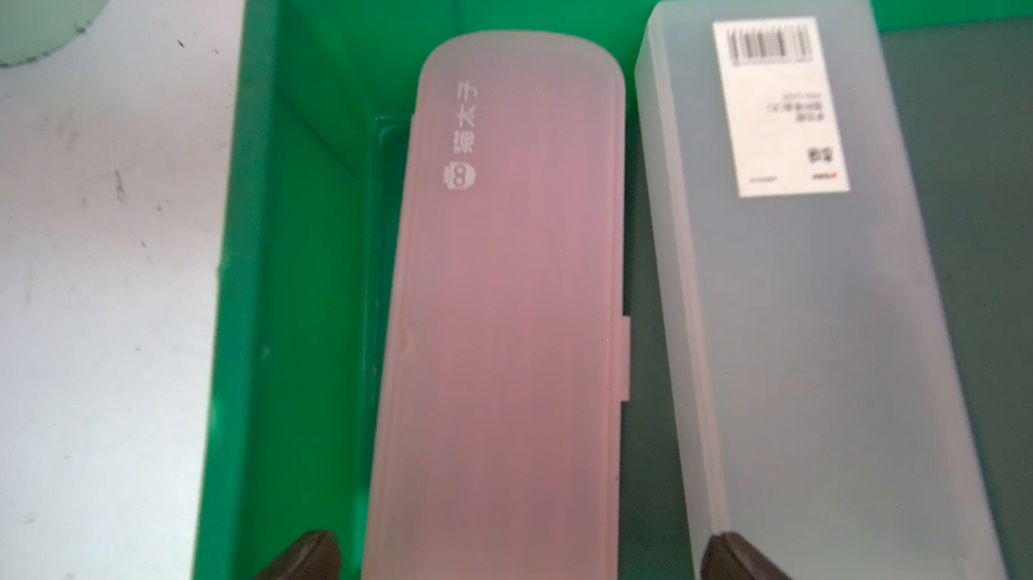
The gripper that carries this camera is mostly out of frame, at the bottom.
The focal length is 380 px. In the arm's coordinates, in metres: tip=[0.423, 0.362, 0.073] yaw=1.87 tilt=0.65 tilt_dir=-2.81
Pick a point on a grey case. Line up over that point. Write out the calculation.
Grey case: at (799, 293)
Going straight down, the gripper lands at: (537, 537)
Error right in the image ≈ 0.077 m
Error up in the image ≈ 0.066 m
Image right, in the arm's axes = (cos(yaw), sin(yaw)) = (cos(1.87), sin(1.87)) = (-0.295, 0.956)
Image up, in the arm's axes = (-sin(yaw), cos(yaw)) = (-0.956, -0.295)
Move = error right × image right + error up × image up = 0.077 × (-0.295, 0.956) + 0.066 × (-0.956, -0.295) = (-0.086, 0.054) m
New position = tip + move = (0.423, 0.362) + (-0.086, 0.054) = (0.337, 0.416) m
Length of the move = √((-0.086)² + 0.054²) = 0.102 m
Lined up before the move (within 0.02 m)? 0.102 ≥ 0.02, so no
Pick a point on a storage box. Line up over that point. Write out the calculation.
Storage box: at (278, 293)
Going straight down, the gripper lands at: (537, 537)
Error right in the image ≈ -0.079 m
Error up in the image ≈ 0.065 m
Image right, in the arm's axes = (cos(yaw), sin(yaw)) = (cos(1.87), sin(1.87)) = (-0.295, 0.956)
Image up, in the arm's axes = (-sin(yaw), cos(yaw)) = (-0.956, -0.295)
Move = error right × image right + error up × image up = -0.079 × (-0.295, 0.956) + 0.065 × (-0.956, -0.295) = (-0.039, -0.095) m
New position = tip + move = (0.423, 0.362) + (-0.039, -0.095) = (0.384, 0.267) m
Length of the move = √((-0.039)² + (-0.095)²) = 0.103 m
Lined up before the move (within 0.02 m)? 0.103 ≥ 0.02, so no
